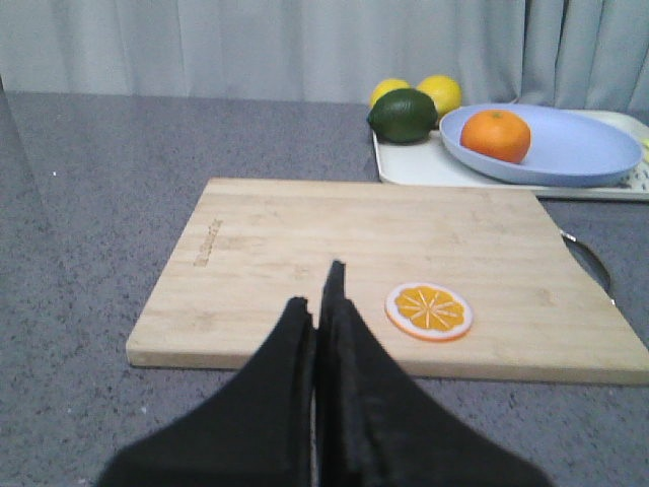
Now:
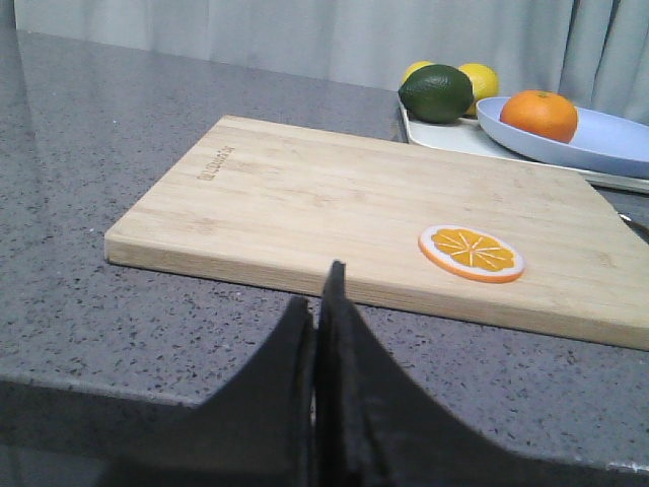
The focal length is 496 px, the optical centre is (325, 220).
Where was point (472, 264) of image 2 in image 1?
[428, 326]
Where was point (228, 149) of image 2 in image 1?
[217, 223]
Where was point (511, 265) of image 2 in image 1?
[461, 321]
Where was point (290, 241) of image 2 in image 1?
hidden
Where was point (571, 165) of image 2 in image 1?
[526, 183]
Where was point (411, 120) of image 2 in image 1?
[382, 144]
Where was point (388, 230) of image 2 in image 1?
[359, 297]
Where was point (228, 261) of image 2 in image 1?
[228, 355]
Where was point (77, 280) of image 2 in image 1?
[110, 389]
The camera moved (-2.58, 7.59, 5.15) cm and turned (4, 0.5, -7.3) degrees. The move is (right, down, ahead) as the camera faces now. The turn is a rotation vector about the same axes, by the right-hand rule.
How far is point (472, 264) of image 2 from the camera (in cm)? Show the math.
Same point in image 1: (428, 326)
Lens distortion: small
With the camera's turn undone = (428, 326) rotated by (-4, -0.5, 7.3) degrees = (409, 375)
Parallax in y = 375 - 264 = 111 px
Pixels from centre = 375 - 220 = 155 px
Depth = (focal length * move down - pixels from centre * move ahead) / parallax = (496 * 7.59 - 155 * 5.15) / 111 = (3764.64 - 798.25) / 111 = 2966.39 / 111 = 26.7 cm
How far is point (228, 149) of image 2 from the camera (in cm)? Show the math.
Same point in image 1: (217, 223)
Lens distortion: small
With the camera's turn undone = (217, 223) rotated by (-4, -0.5, 7.3) degrees = (211, 244)
Parallax in y = 244 - 149 = 95 px
Pixels from centre = 244 - 220 = 24 px
Depth = (focal length * move down - pixels from centre * move ahead) / parallax = (496 * 7.59 - 24 * 5.15) / 95 = (3764.64 - 123.6) / 95 = 3641.04 / 95 = 38.3 cm
